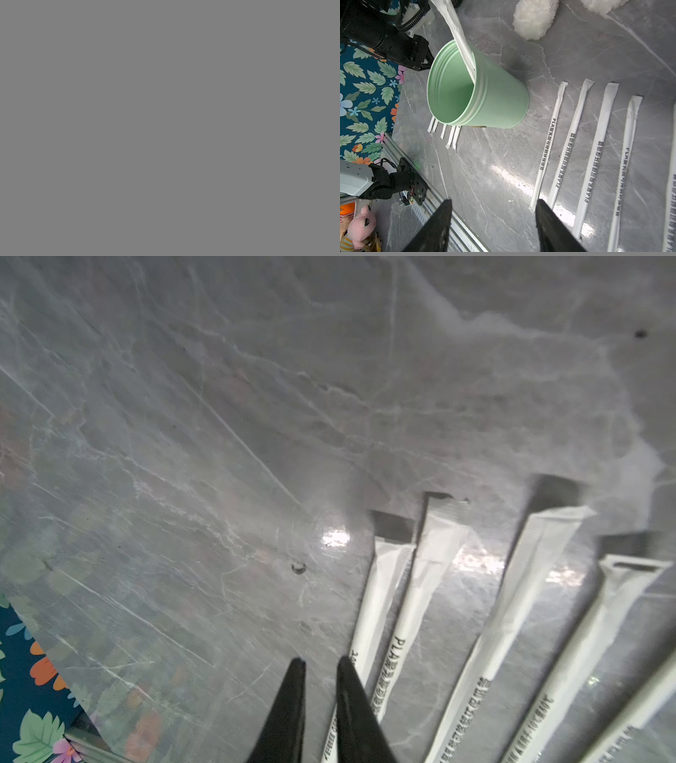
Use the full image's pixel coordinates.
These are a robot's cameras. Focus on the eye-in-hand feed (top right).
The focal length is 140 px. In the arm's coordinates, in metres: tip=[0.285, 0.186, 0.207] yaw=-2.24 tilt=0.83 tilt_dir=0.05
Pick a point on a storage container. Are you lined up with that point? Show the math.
Storage container: pixel (483, 98)
Spot straight below the gripper: (554, 169)
Offset right in the picture ≈ -0.049 m
Offset up in the picture ≈ 0.091 m
Picture right, in the arm's axes = (cos(yaw), sin(yaw)) = (cos(-2.24), sin(-2.24)) = (-0.620, -0.784)
Picture up, in the arm's axes = (-sin(yaw), cos(yaw)) = (0.784, -0.620)
Move = offset right * picture right + offset up * picture up = -0.049 * (-0.620, -0.784) + 0.091 * (0.784, -0.620) = (0.102, -0.018) m
Target = tip + move = (0.285, 0.186) + (0.102, -0.018) = (0.387, 0.168) m
Distance to move = sqrt(0.102^2 + (-0.018)^2) = 0.104 m
Lined up (within 0.02 m)? 0.104 >= 0.02, so no
